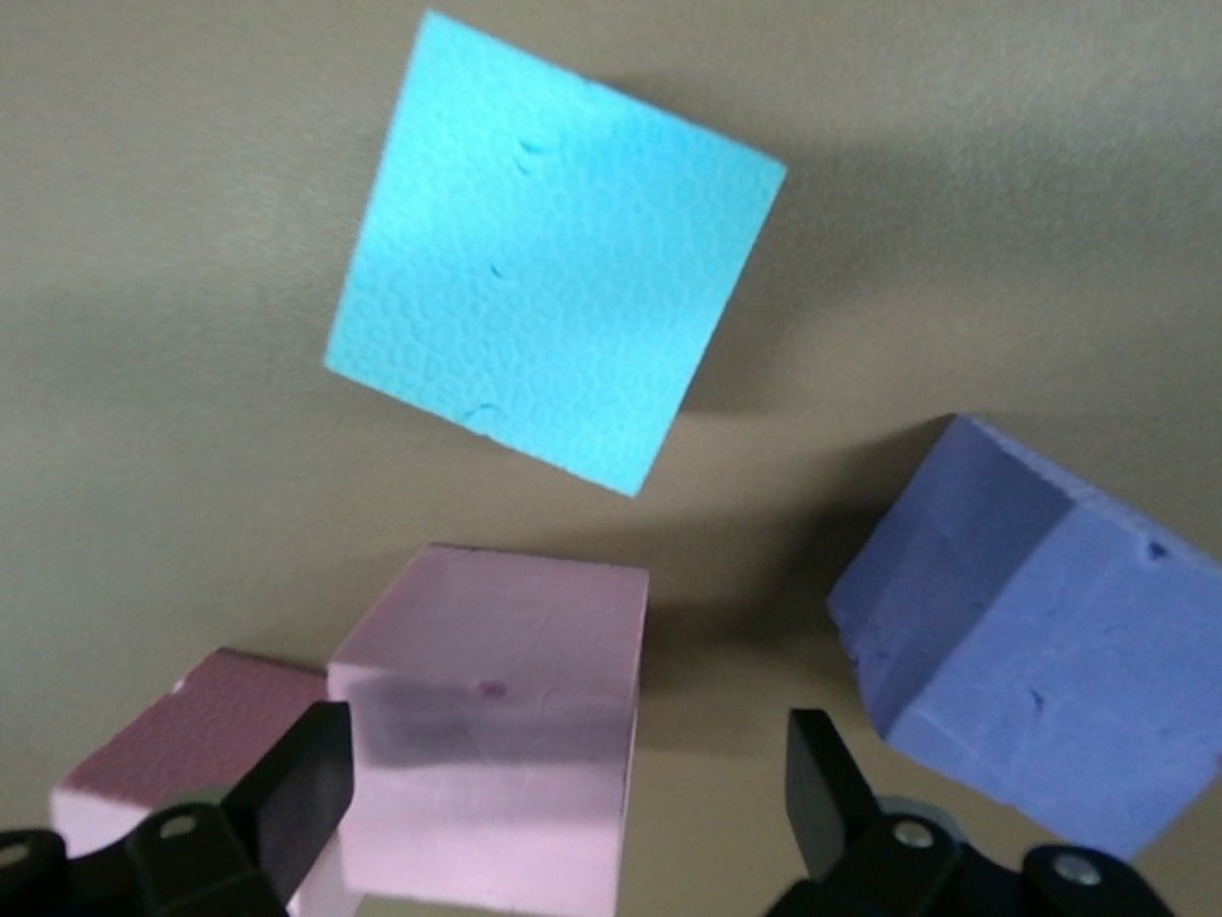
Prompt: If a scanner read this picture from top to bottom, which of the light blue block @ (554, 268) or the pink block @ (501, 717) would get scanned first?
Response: the light blue block

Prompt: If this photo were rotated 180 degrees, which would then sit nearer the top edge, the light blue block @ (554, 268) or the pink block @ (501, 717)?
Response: the pink block

